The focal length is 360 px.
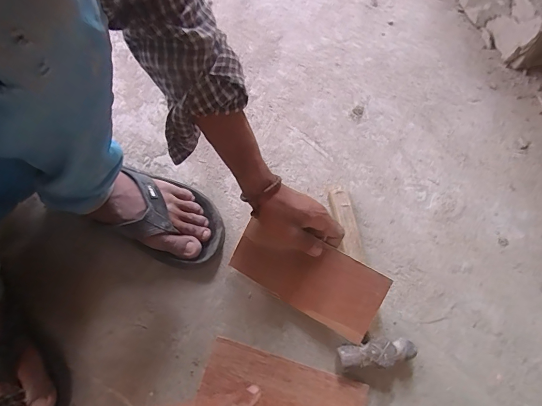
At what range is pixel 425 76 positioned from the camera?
668mm

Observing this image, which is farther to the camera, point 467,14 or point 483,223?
point 467,14

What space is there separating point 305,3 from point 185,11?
498 mm

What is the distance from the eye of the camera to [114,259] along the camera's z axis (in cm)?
51.2

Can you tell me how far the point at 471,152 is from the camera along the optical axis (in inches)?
23.41

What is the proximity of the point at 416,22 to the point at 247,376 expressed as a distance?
0.728 m

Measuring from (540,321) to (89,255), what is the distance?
0.634 m

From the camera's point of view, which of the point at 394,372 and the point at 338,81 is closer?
the point at 394,372

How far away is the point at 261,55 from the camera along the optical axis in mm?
680

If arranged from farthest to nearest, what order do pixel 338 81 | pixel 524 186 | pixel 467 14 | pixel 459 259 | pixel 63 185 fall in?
pixel 467 14
pixel 338 81
pixel 524 186
pixel 459 259
pixel 63 185

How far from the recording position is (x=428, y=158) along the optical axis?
0.590 m

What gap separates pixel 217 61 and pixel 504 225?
48.3 cm

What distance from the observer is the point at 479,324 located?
18.80 inches

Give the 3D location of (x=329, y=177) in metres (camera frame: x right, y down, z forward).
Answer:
(0.094, -0.042, 0.572)

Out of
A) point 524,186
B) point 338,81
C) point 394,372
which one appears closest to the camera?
point 394,372

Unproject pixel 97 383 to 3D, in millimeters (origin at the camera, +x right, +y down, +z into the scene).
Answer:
(-214, 223, 439)

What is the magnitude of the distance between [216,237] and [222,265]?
43mm

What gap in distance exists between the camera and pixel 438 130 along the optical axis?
0.613 m

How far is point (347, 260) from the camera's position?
0.449 metres

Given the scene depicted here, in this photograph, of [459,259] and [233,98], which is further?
[459,259]

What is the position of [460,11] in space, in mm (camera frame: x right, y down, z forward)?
(398, -403, 746)

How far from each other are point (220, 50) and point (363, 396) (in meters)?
0.431

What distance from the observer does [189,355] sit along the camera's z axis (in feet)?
1.502
